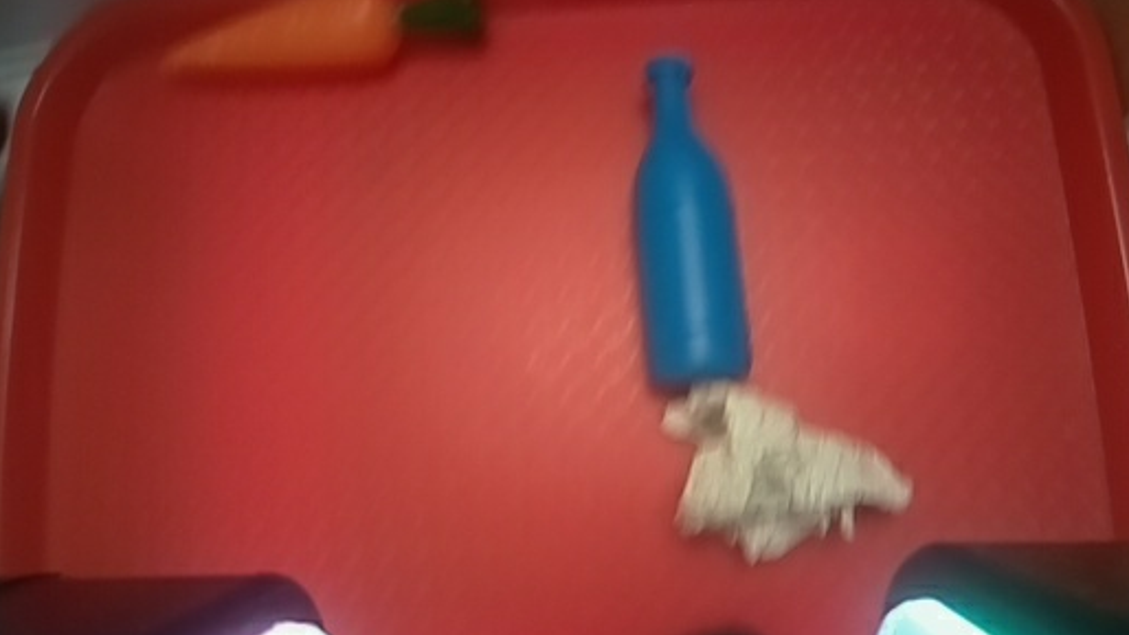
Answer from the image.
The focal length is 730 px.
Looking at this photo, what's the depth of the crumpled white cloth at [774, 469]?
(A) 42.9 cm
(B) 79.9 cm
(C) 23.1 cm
(C) 23.1 cm
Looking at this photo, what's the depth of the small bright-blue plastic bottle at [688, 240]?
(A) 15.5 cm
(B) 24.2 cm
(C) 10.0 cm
(B) 24.2 cm
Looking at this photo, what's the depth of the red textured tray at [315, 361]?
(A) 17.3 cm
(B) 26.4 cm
(B) 26.4 cm
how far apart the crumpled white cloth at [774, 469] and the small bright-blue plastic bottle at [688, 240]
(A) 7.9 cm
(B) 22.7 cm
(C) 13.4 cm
(A) 7.9 cm
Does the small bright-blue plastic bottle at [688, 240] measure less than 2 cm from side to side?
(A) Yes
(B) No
(B) No
